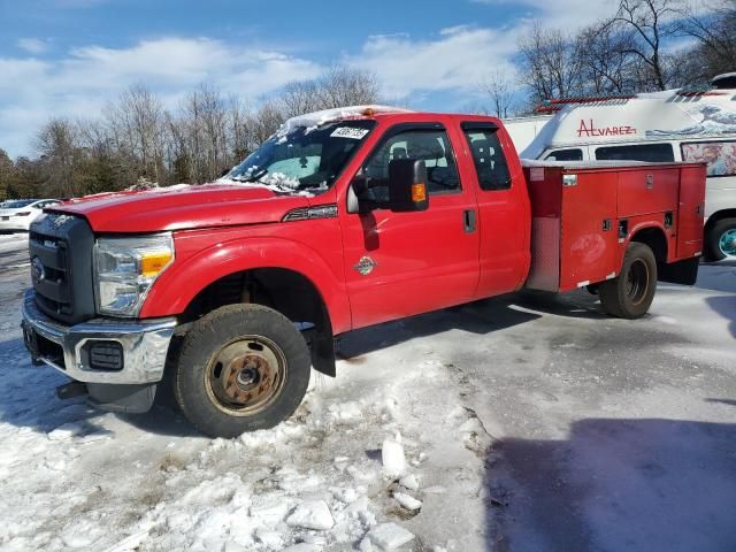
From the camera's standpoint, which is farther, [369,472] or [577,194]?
[577,194]

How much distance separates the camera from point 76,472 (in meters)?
3.41

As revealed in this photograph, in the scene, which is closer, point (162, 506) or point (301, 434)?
point (162, 506)

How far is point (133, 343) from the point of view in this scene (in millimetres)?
3225

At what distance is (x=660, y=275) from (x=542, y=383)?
11.1 ft

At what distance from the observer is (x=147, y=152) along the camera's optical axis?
1745 inches

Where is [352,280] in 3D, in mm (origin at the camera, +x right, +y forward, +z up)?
(-106, 4023, -28)

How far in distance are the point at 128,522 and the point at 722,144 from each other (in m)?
9.97

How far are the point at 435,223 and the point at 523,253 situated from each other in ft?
3.71

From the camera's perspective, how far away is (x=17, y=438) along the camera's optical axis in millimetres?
3816

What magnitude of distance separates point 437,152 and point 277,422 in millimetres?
2344

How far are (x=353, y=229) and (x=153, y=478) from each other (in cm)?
195

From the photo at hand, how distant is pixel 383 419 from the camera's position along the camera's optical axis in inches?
153

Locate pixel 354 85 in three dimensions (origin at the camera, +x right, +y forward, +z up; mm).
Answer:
(-816, 36219, 11743)

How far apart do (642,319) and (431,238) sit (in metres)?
3.03

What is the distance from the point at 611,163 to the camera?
19.6 feet

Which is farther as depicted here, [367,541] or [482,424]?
[482,424]

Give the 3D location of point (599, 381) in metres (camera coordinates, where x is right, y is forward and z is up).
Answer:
(1.75, 4.44, -0.80)

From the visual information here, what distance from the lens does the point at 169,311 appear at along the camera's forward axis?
3322 millimetres

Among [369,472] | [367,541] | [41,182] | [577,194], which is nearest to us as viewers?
[367,541]

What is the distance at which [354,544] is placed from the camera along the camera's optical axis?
2.64 metres

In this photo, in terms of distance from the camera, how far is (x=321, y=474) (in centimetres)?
325

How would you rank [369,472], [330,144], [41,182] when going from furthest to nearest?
1. [41,182]
2. [330,144]
3. [369,472]
